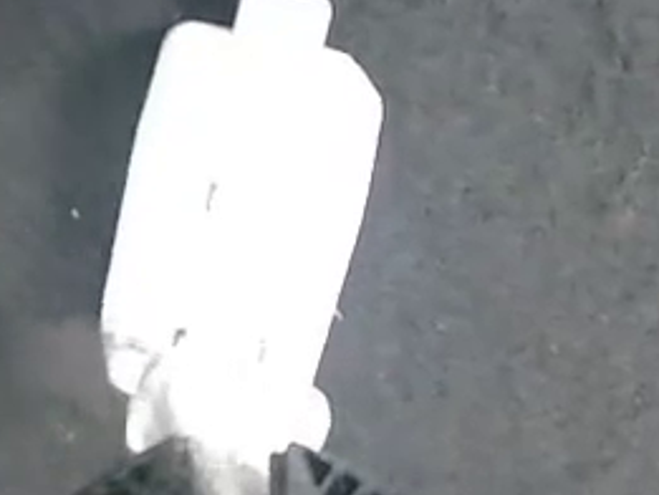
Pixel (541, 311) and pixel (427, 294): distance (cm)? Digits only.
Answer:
2.0
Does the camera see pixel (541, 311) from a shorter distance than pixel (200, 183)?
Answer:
No.
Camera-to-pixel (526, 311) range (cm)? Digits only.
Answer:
18.7
